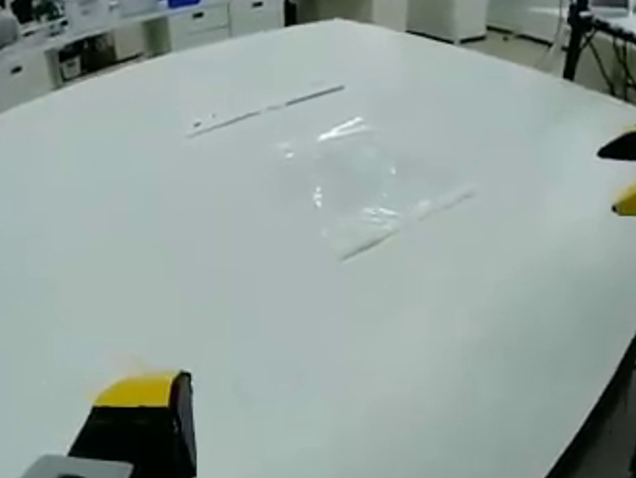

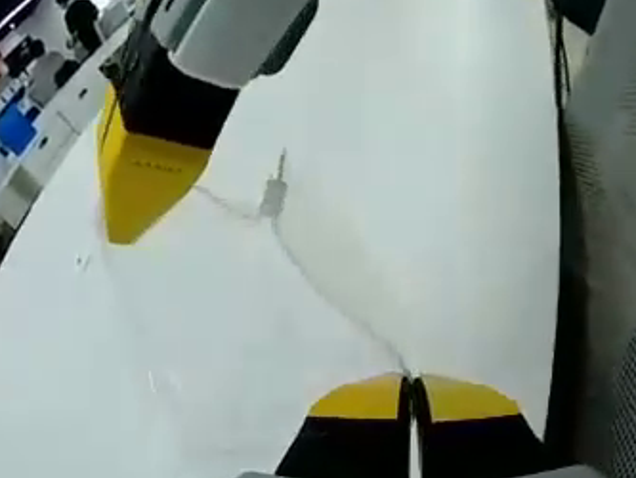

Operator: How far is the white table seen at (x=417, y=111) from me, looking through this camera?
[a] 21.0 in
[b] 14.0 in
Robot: [b] 14.0 in
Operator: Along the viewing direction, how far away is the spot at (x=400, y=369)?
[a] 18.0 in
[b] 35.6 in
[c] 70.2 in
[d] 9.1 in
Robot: [d] 9.1 in
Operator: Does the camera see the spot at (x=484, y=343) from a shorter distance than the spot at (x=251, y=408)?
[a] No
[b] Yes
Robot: [b] Yes
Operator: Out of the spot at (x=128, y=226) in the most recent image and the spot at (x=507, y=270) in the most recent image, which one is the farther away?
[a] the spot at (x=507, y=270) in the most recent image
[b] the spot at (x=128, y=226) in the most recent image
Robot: [a] the spot at (x=507, y=270) in the most recent image
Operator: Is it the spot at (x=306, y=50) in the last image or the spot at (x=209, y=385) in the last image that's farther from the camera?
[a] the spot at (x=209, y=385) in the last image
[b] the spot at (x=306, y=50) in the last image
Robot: [b] the spot at (x=306, y=50) in the last image
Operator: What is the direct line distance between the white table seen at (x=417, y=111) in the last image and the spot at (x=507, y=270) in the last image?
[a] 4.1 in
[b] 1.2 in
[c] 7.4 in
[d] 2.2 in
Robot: [c] 7.4 in
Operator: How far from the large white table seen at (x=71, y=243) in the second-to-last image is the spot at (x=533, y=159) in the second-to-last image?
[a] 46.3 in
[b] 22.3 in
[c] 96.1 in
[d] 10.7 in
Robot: [b] 22.3 in
